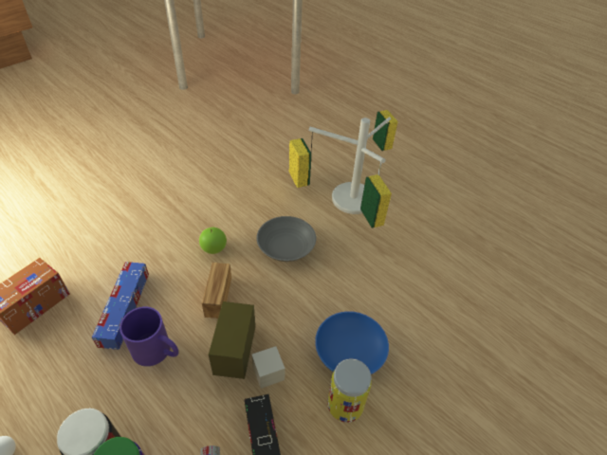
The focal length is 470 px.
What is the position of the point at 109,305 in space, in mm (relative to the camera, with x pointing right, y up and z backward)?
(-395, -160, -966)

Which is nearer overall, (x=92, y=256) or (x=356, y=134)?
(x=92, y=256)

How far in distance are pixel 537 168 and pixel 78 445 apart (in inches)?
52.05

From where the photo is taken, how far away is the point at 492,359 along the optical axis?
0.959 m

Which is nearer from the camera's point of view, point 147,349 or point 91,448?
point 91,448

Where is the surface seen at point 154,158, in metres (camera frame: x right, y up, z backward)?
(-0.426, 0.196, -1.350)

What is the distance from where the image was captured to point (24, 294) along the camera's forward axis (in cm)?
93.5

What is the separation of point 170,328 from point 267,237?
1.024ft

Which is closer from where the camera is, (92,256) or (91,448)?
(91,448)

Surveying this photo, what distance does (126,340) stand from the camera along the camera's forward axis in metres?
0.860

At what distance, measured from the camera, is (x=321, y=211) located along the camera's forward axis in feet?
4.033

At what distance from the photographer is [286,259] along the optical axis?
3.639ft

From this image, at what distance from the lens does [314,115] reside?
152.9 centimetres

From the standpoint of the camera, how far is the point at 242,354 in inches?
33.73

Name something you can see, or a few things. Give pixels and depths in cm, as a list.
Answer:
- mug (143, 328): 95.0 cm
- bowl (352, 340): 97.2 cm
- box (120, 304): 96.8 cm
- block (216, 289): 98.7 cm

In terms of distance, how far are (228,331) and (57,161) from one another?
798mm

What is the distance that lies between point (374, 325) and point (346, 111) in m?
0.821

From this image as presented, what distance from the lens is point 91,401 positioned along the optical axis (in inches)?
34.31
